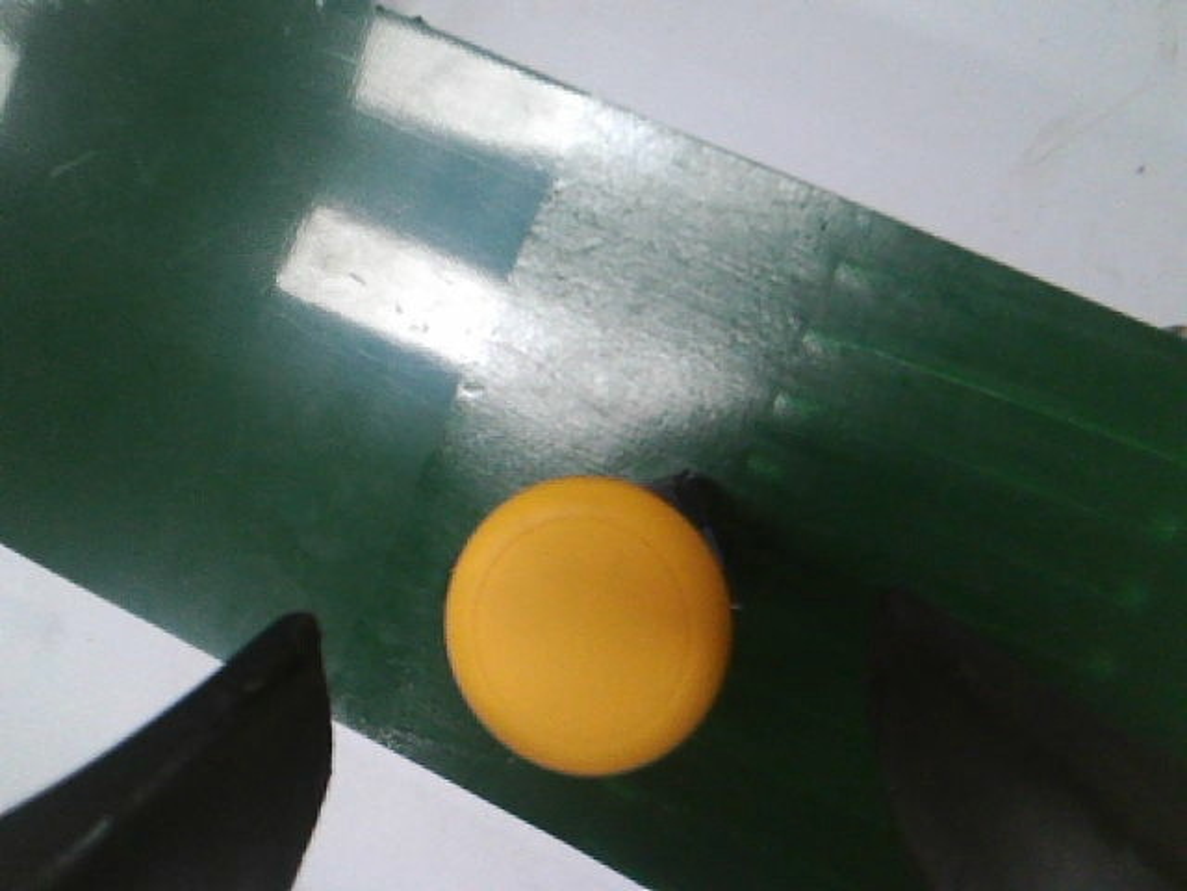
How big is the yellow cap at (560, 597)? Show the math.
Actual size ≈ 3.4 cm
Opposite edges: (483, 520), (693, 730)
Size in pixels = √((693 − 483)² + (730 − 520)²) = 297 px
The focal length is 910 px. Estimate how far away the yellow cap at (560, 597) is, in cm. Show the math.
Distance = focal length × actual size ÷ size in pixels = 910 × 3.4 ÷ 297 = 10.4 cm
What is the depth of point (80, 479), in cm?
21.4
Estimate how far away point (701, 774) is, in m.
0.191
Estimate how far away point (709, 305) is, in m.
0.194
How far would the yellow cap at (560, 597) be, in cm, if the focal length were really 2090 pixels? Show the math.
Distance = focal length × actual size ÷ size in pixels = 2090 × 3.4 ÷ 297 = 23.9 cm
